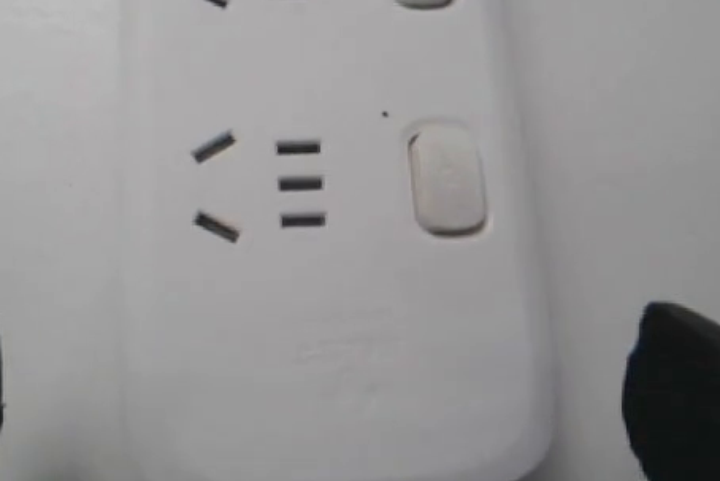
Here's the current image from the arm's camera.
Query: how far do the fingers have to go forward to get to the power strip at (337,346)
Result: 0.6 cm
